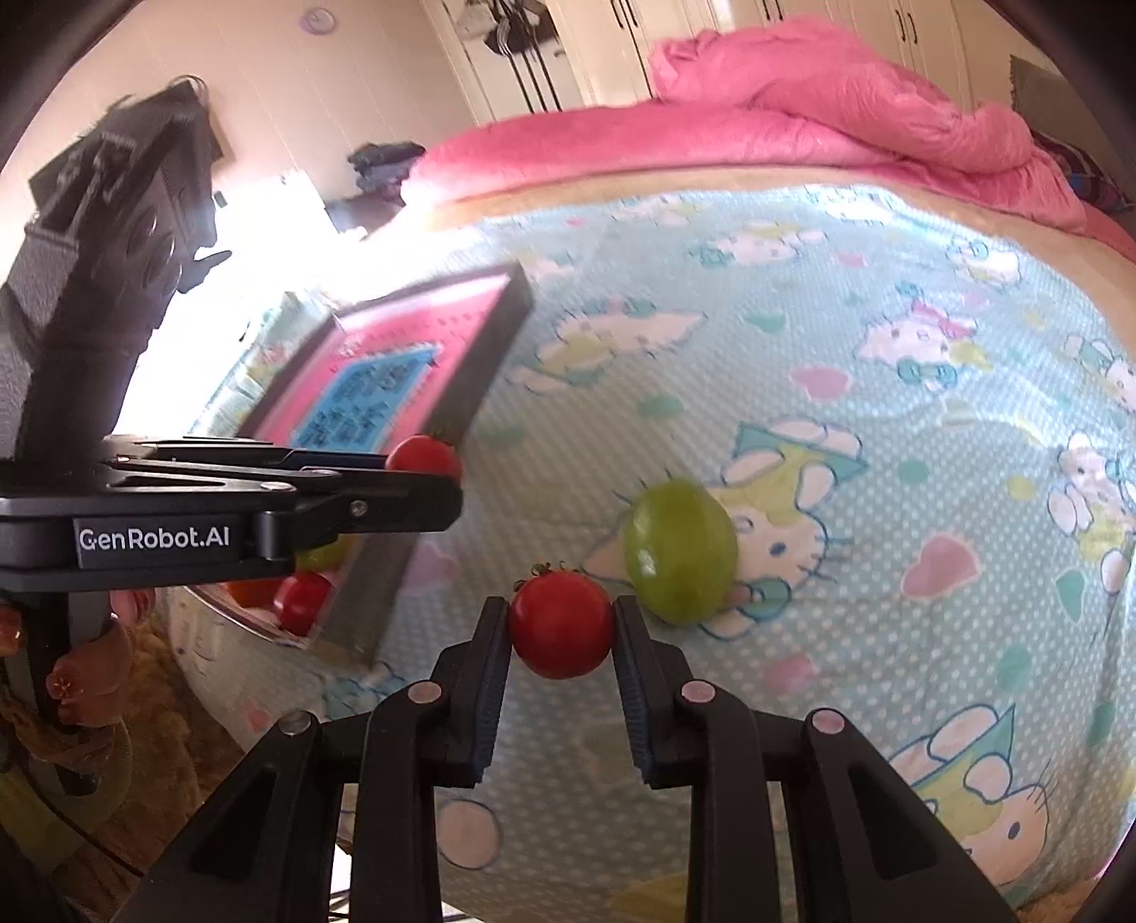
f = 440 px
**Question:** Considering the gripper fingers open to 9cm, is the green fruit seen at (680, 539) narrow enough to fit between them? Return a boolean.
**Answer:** true

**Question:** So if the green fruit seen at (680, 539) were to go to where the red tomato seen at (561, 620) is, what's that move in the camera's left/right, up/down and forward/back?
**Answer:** 4.0cm to the left, 1.6cm down, 3.8cm back

